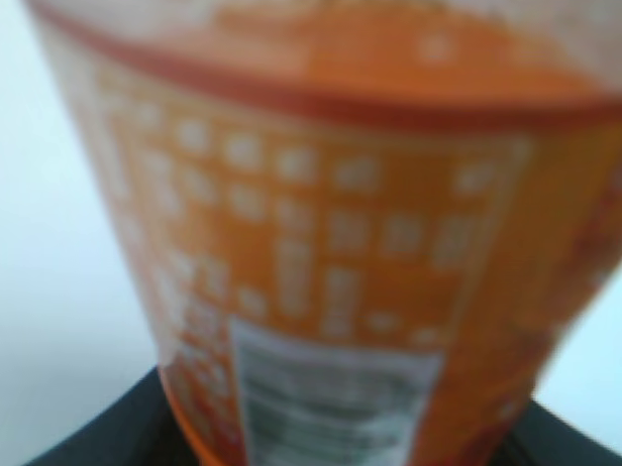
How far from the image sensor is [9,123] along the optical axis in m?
0.26

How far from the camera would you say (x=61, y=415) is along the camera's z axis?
16.6 centimetres

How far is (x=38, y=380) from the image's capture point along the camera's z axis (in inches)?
6.83

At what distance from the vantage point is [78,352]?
0.18 m
